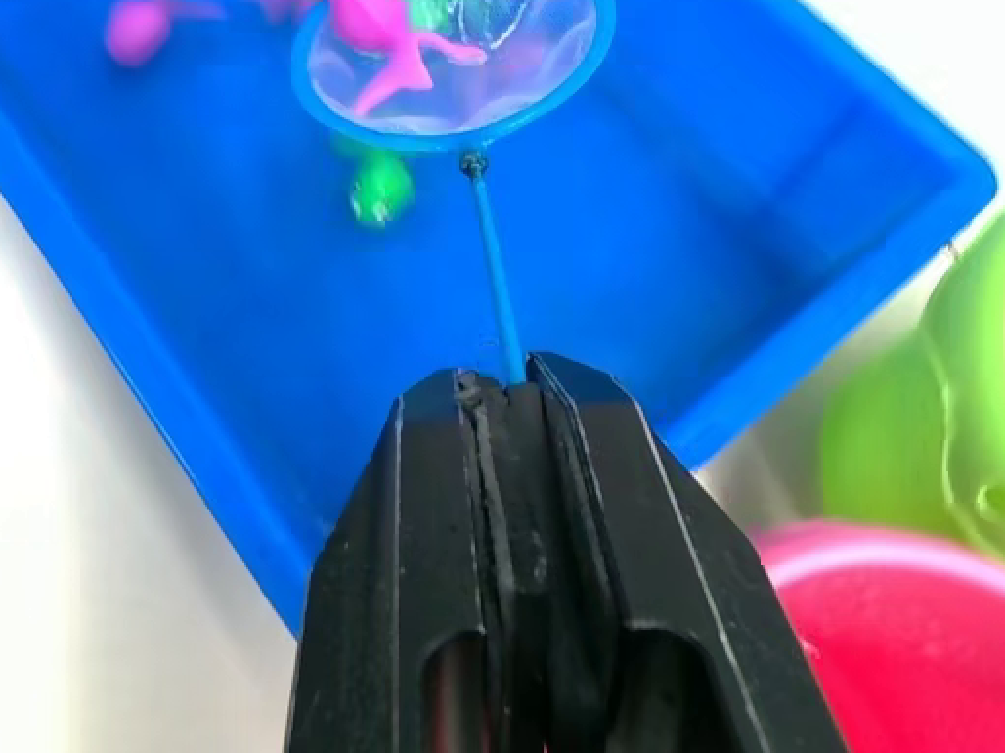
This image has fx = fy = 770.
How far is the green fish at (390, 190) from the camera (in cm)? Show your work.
Physical size ≈ 1.8 cm
Edge pixels: (353, 184), (413, 195)
Apparent size = √((413 − 353)² + (195 − 184)²) = 61 px
Depth = focal length × physical size ÷ apparent size = 770 × 1.8 ÷ 61 = 22.7 cm
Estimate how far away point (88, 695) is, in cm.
19.7
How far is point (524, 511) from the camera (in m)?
0.07
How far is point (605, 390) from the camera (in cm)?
7.7
